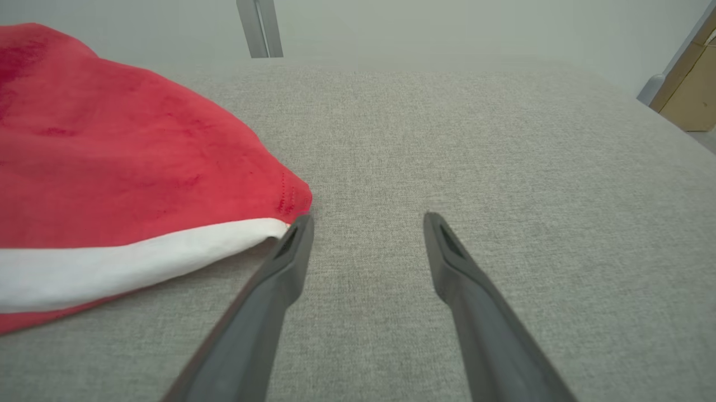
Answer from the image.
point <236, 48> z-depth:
616 mm
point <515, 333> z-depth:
61 mm
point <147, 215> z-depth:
137 mm
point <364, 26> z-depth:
597 mm
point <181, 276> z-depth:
138 mm
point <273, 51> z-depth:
621 mm
